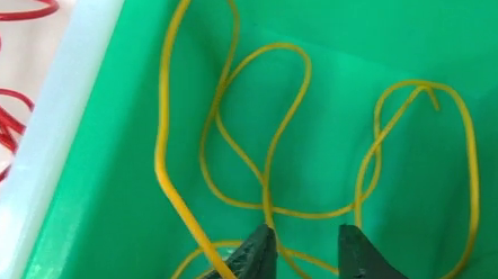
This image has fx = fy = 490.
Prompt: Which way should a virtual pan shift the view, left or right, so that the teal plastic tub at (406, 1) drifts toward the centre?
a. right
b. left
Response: a.

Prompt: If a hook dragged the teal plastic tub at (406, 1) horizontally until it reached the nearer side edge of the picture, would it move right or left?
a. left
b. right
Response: b.

